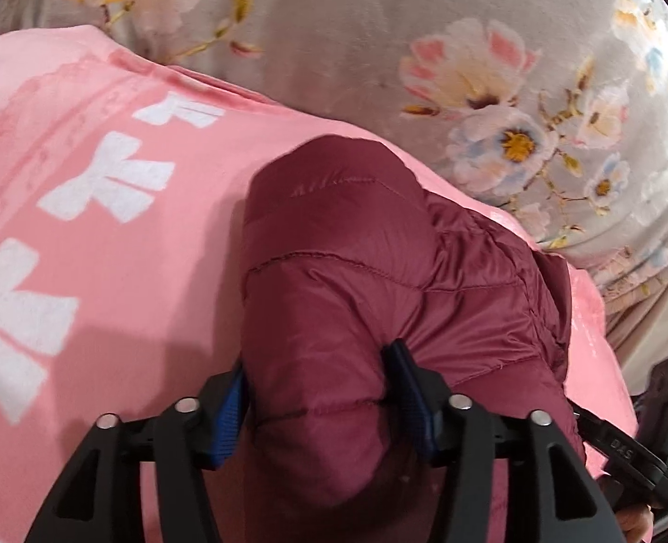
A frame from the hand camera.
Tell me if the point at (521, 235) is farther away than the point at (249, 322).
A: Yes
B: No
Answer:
A
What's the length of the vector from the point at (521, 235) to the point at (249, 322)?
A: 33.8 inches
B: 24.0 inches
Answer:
B
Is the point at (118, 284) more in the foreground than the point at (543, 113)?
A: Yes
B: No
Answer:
A
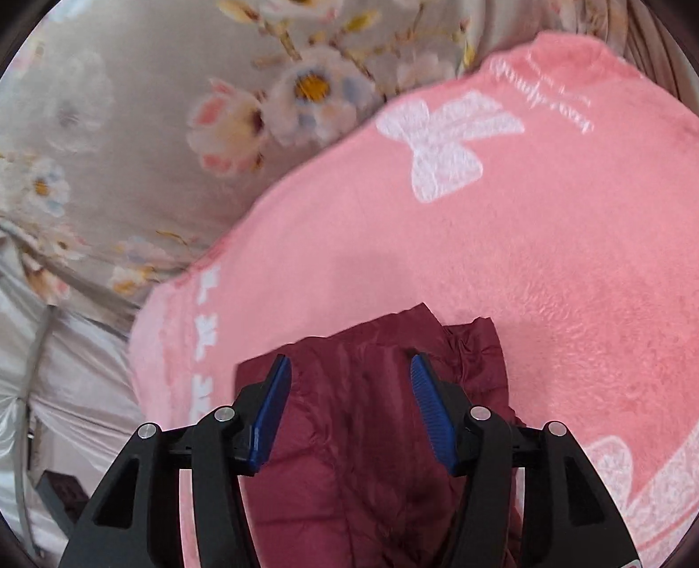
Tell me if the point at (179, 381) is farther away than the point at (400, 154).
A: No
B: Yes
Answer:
B
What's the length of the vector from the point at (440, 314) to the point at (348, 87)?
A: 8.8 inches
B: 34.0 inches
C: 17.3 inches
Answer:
C
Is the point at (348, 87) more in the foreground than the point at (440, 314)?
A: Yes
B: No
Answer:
B
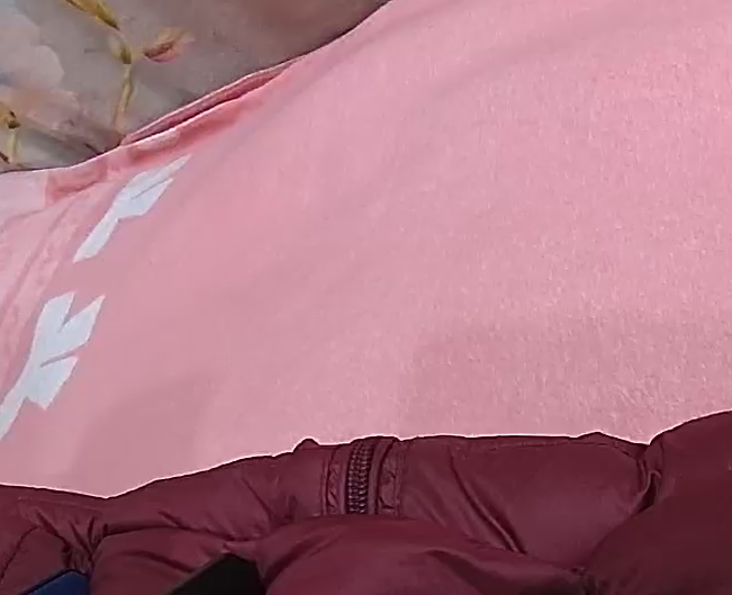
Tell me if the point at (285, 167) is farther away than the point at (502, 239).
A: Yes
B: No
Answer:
A
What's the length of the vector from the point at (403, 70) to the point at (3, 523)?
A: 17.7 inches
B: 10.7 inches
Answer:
B
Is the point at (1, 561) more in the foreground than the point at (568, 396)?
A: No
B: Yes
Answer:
A
